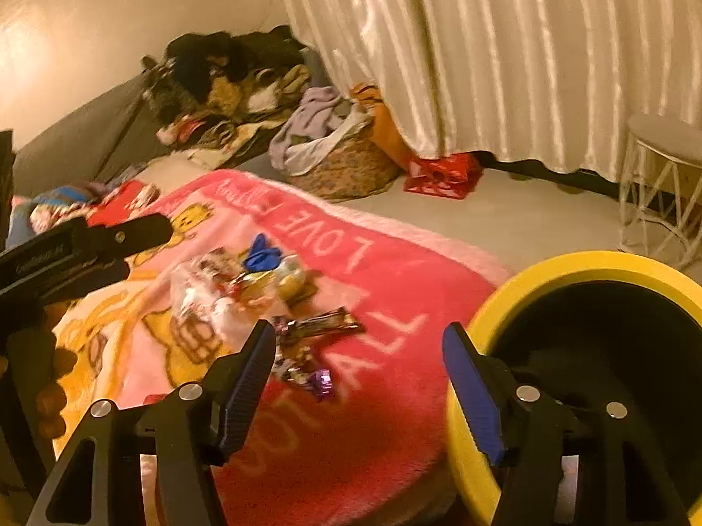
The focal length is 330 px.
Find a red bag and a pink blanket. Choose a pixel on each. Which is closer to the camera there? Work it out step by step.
Red bag: at (451, 176), depth ≈ 141.6 cm
Pink blanket: at (315, 467), depth ≈ 19.6 cm
Compare the depths: 19.6 < 141.6
Closer: pink blanket
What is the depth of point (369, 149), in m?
1.47
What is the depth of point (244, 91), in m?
1.54
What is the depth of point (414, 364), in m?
0.25
